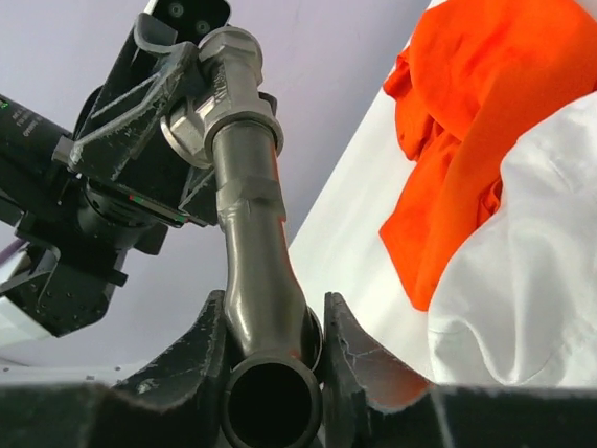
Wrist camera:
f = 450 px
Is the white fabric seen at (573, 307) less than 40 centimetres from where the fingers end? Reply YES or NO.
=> YES.
